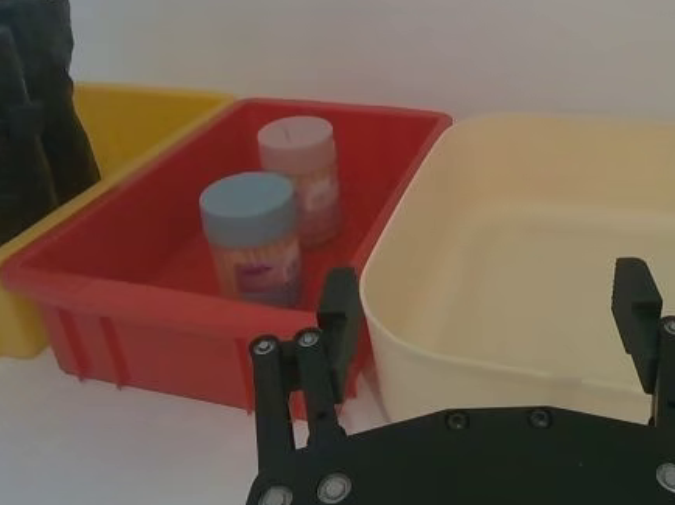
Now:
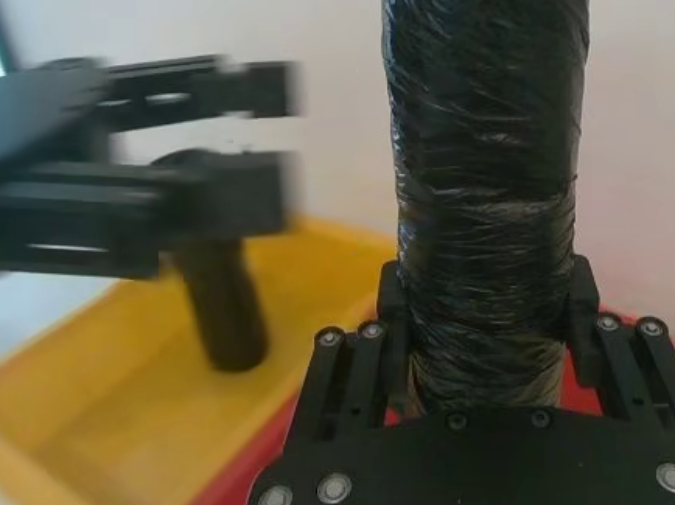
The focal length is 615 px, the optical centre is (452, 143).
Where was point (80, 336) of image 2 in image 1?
out of view
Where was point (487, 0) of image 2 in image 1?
moved
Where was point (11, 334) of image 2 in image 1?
out of view
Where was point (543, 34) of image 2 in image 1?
moved
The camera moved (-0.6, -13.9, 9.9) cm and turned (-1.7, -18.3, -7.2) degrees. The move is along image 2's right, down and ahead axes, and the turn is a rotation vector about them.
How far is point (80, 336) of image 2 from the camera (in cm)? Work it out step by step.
Match in image 1: out of view, so can't triangulate
Depth by eye ≈ 38.6 cm
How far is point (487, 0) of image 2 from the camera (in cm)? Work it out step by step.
Match in image 1: it moved, so can't triangulate
Depth by eye ≈ 11.0 cm
